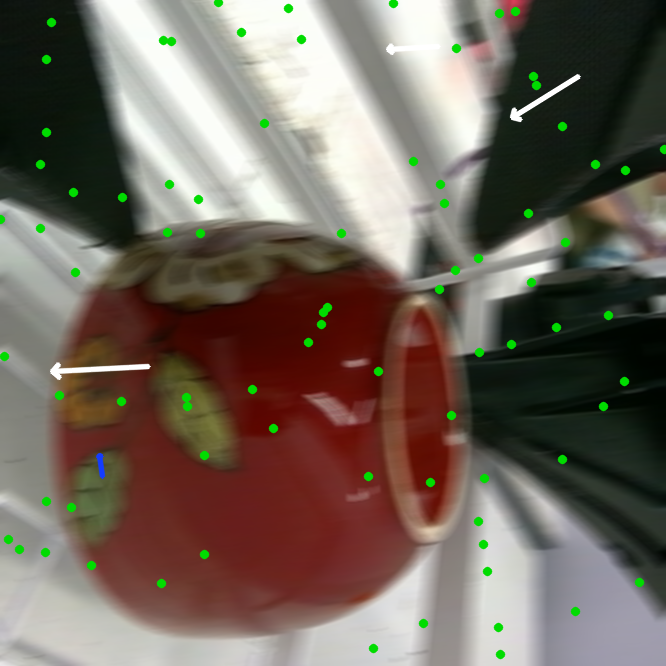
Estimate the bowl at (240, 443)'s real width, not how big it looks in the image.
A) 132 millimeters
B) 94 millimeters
B
